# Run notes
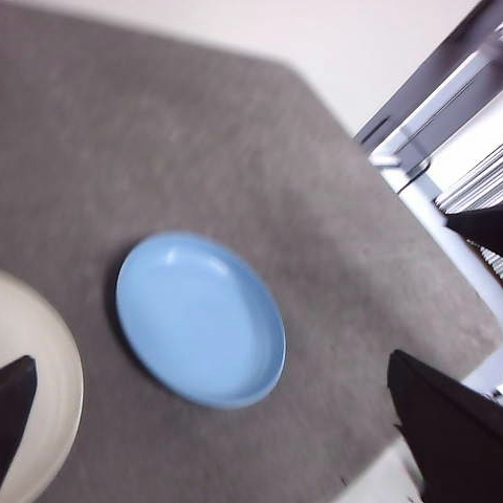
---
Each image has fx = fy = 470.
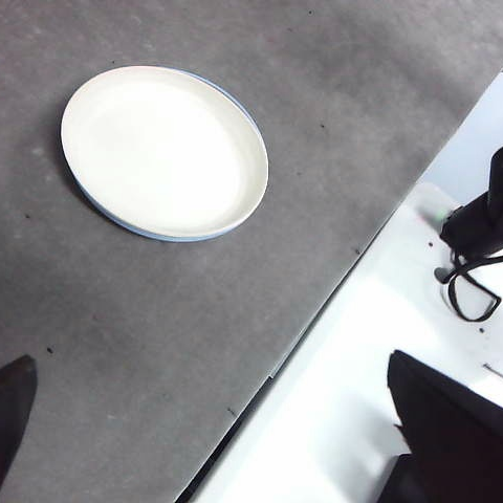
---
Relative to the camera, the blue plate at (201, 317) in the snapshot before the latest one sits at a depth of 20.0 inches.
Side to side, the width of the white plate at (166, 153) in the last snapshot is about 8.0 inches.
